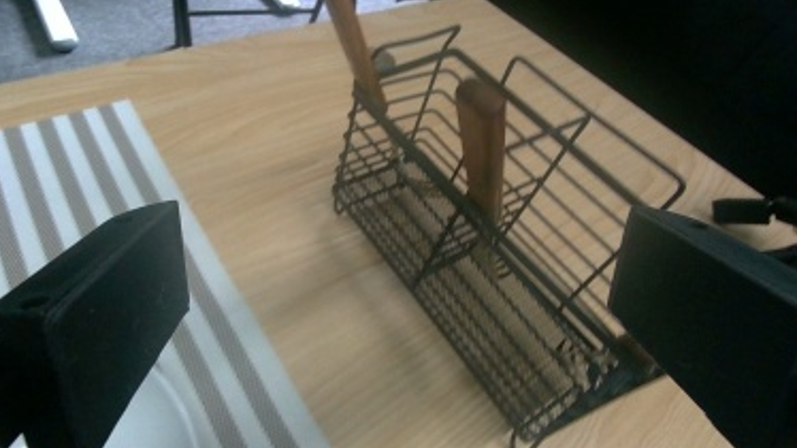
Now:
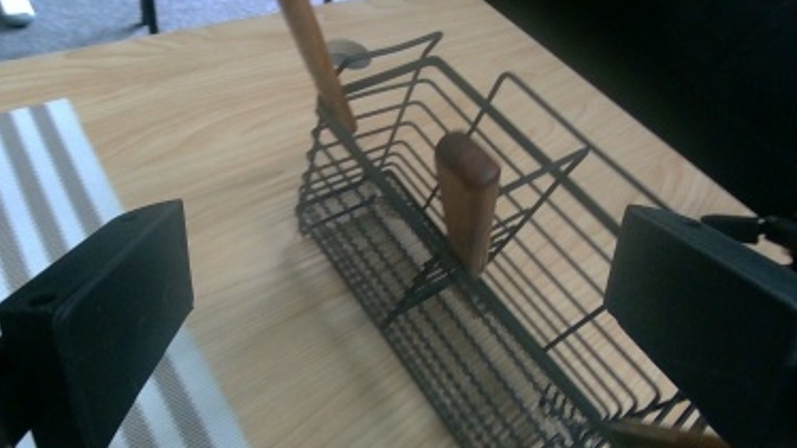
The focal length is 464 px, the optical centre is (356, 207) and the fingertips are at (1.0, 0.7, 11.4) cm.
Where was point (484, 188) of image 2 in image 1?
[493, 117]
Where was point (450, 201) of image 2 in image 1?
[468, 136]
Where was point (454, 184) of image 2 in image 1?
[469, 116]
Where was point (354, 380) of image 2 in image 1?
[389, 336]
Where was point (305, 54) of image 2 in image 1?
[344, 41]
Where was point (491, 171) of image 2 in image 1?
[498, 103]
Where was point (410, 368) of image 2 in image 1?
[440, 324]
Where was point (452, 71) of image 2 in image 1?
[470, 60]
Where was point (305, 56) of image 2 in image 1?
[344, 44]
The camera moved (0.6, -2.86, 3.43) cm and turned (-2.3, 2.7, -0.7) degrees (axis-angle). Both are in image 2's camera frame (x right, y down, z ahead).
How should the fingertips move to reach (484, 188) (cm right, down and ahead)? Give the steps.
Match in image 1: (493, 117)
Lens distortion: small
Without the rotation = (493, 117) rotated by (2.3, -2.7, 0.7) degrees = (472, 100)
Disparity in y = 100 - 188 = -88 px
Pixels from centre = 100 - 207 = -107 px
Depth = (focal length * move down - pixels from centre * move ahead) / disparity = (464 * (-2.86) - (-107) * 3.43) / (-88) = (-1327.04 - (-367.01)) / (-88) = -960.03 / (-88) = 10.9 cm
Right of the camera = (x - centre x) * depth / focal length = (484 - 356) * 10.9 / 464 = 3.0 cm
Down from the camera = (y - centre y) * depth / focal length = (188 - 207) * 10.9 / 464 = -0.4 cm
From the fingertips = (right, down, depth) - fingertips = (3.0, -0.4, 10.9) - (1.0, 0.7, 11.4) = (2.0, -1.1, -0.5) cm
If I closed now, would that point be between the fingertips? maybe
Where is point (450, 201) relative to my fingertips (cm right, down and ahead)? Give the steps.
Match in image 1: (468, 136)
Lens distortion: small
Without the rotation = (468, 136) rotated by (2.3, -2.7, 0.7) degrees = (447, 119)
Disparity in y = 119 - 201 = -82 px
Pixels from centre = 119 - 207 = -88 px
Depth = (focal length * move down - pixels from centre * move ahead) / disparity = (464 * (-2.86) - (-88) * 3.43) / (-82) = (-1327.04 - (-301.84)) / (-82) = -1025.2 / (-82) = 12.5 cm
Right of the camera = (x - centre x) * depth / focal length = (450 - 356) * 12.5 / 464 = 2.5 cm
Down from the camera = (y - centre y) * depth / focal length = (201 - 207) * 12.5 / 464 = -0.2 cm
From the fingertips = (right, down, depth) - fingertips = (2.5, -0.2, 12.5) - (1.0, 0.7, 11.4) = (1.5, -0.9, 1.1) cm
If I closed now, would that point be between the fingertips? maybe
